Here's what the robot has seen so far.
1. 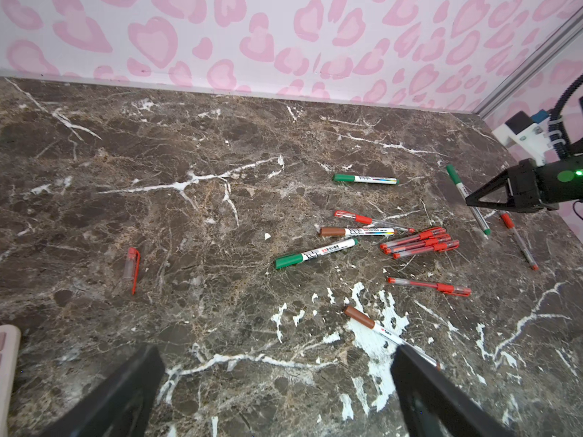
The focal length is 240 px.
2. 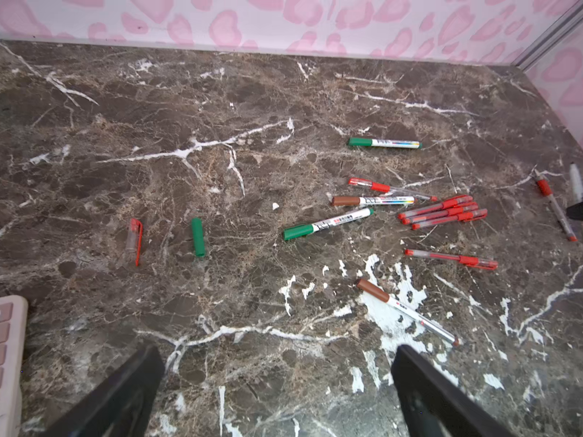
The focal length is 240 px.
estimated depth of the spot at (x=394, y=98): 19.4 in
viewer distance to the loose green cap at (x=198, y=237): 10.9 in
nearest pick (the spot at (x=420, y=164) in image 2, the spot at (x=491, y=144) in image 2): the spot at (x=420, y=164) in image 2
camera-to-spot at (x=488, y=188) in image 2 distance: 18.2 in
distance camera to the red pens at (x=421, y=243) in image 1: 17.1 in
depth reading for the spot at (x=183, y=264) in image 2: 10.7 in
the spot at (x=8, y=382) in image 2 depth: 7.1 in
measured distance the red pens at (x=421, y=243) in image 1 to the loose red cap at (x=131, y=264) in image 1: 17.2 in
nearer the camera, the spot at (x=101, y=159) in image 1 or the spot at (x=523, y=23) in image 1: the spot at (x=101, y=159) in image 1
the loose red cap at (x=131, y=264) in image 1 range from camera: 10.6 in
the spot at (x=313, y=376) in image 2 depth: 10.5 in
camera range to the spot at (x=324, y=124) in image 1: 20.4 in
